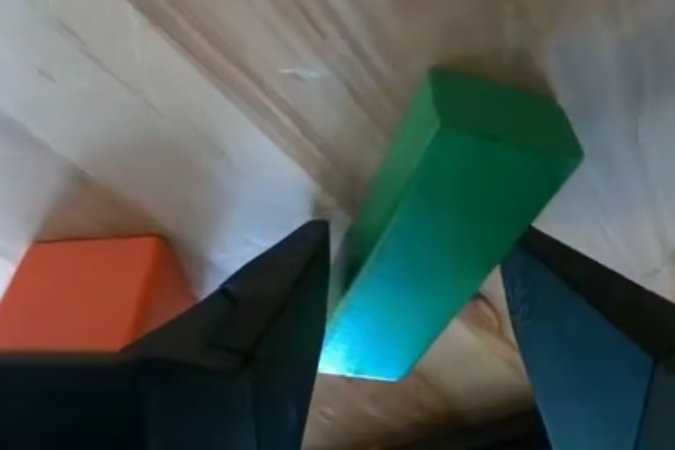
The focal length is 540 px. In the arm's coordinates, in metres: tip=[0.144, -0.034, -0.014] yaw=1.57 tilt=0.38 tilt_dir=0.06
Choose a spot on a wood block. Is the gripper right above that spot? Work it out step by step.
Wood block: pixel (95, 290)
Spot straight below the gripper: (425, 249)
Offset right in the picture ≈ -0.063 m
Offset up in the picture ≈ 0.001 m
Picture right, in the arm's axes = (cos(yaw), sin(yaw)) = (cos(1.57), sin(1.57)) = (0.001, 1.000)
Picture up, in the arm's axes = (-sin(yaw), cos(yaw)) = (-1.000, 0.001)
Move = offset right · picture right + offset up · picture up = -0.063 · (0.001, 1.000) + 0.001 · (-1.000, 0.001) = (-0.001, -0.063) m
Target = tip + move = (0.144, -0.034) + (-0.001, -0.063) = (0.143, -0.097) m
Distance to move = √((-0.001)² + (-0.063)²) = 0.063 m
Lined up (within 0.02 m)? 0.063 ≥ 0.02, so no
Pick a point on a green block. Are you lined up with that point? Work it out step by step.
Green block: pixel (484, 155)
Spot straight below the gripper: (425, 249)
Offset right in the picture ≈ 0.006 m
Offset up in the picture ≈ 0.034 m
Picture right, in the arm's axes = (cos(yaw), sin(yaw)) = (cos(1.57), sin(1.57)) = (0.001, 1.000)
Picture up, in the arm's axes = (-sin(yaw), cos(yaw)) = (-1.000, 0.001)
Move = offset right · picture right + offset up · picture up = 0.006 · (0.001, 1.000) + 0.034 · (-1.000, 0.001) = (-0.034, 0.006) m
Target = tip + move = (0.144, -0.034) + (-0.034, 0.006) = (0.110, -0.028) m
Distance to move = √((-0.034)² + 0.006²) = 0.035 m
Lined up (within 0.02 m)? 0.035 ≥ 0.02, so no
